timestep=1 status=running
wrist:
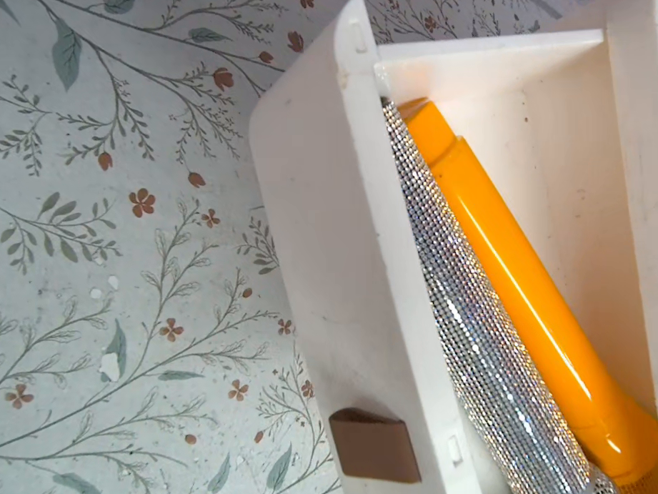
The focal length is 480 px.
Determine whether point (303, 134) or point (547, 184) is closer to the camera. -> point (303, 134)
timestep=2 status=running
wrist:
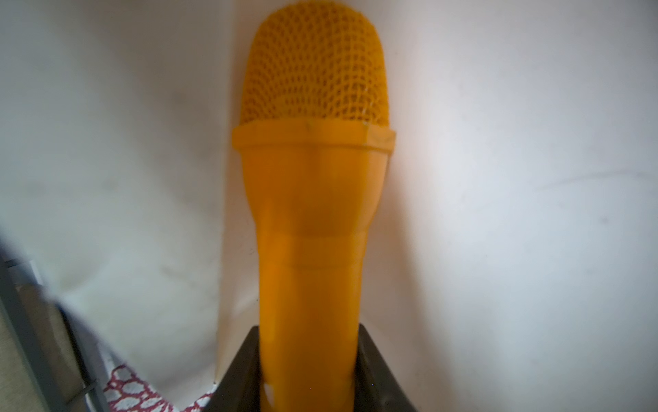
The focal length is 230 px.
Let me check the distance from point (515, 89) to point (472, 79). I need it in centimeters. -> 1.2
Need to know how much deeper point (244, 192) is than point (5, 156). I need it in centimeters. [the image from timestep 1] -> 7.1
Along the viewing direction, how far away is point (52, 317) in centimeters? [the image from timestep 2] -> 23.4
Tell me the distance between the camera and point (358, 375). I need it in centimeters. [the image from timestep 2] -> 7.6
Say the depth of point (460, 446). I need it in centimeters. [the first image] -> 15.0
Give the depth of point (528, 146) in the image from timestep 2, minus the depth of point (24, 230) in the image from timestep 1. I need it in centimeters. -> -21.8
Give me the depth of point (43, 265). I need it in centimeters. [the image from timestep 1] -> 28.6
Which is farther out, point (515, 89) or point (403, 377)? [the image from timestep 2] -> point (403, 377)
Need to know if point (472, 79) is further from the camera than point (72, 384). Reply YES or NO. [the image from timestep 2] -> NO.
